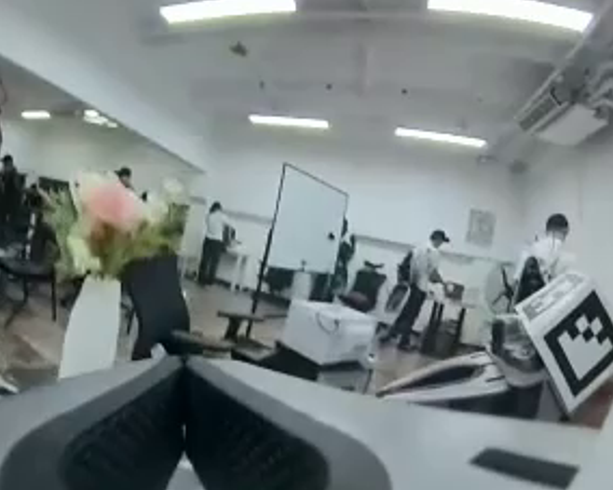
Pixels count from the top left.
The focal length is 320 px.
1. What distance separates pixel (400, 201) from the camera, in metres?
5.79 metres
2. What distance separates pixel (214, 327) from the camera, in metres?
3.39 metres
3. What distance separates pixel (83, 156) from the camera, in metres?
4.09 metres
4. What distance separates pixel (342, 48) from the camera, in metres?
3.72 metres
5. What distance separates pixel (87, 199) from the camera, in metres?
0.28 metres
